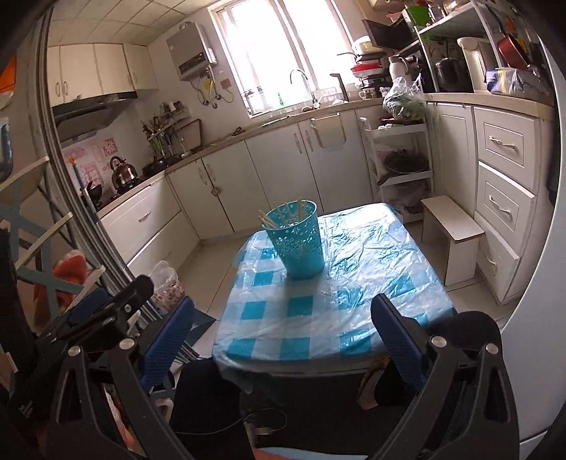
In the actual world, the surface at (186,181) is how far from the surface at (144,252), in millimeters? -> 639mm.
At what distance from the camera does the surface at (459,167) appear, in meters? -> 0.704m.
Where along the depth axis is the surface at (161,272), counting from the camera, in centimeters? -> 110.3cm.
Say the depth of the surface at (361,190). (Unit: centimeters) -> 139.9cm.
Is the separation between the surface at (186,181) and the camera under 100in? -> Yes.
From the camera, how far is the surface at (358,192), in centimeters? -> 141.0cm.
